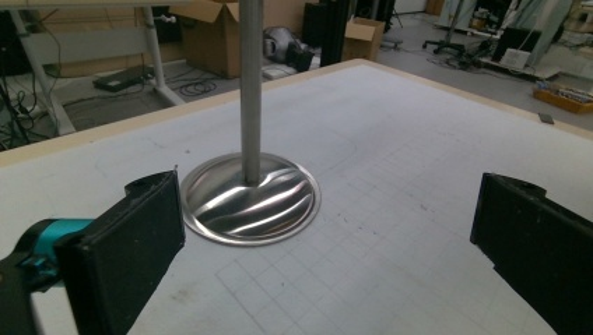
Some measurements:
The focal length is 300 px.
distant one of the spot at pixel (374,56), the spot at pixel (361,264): the spot at pixel (374,56)
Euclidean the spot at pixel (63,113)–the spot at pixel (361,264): 1.82 m
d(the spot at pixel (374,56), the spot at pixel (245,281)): 2.87 m
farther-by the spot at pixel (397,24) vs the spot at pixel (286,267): 4.21 m
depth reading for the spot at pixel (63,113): 1.54 m
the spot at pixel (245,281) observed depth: 0.24 m
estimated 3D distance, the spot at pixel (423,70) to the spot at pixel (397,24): 1.89 m
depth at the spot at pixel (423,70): 2.99 m
